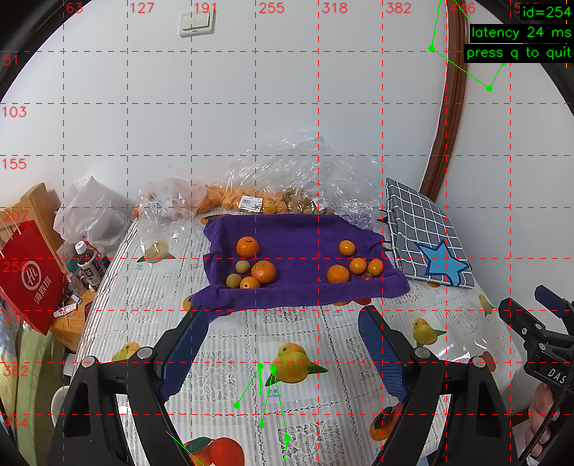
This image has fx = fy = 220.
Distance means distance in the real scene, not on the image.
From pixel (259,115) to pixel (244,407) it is 24.5 inches.
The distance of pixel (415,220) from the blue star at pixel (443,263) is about 5.7 inches.
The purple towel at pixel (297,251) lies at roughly 17.7 inches from the camera.
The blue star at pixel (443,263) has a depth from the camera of 17.1 inches.
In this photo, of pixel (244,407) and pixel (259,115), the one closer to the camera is pixel (244,407).
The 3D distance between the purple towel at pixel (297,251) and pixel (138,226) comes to 13.7 inches.
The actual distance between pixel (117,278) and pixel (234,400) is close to 12.7 inches.
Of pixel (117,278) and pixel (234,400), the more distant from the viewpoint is pixel (117,278).
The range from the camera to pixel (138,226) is 15.6 inches.
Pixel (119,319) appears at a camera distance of 11.2 inches.
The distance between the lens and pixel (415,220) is 20.5 inches.
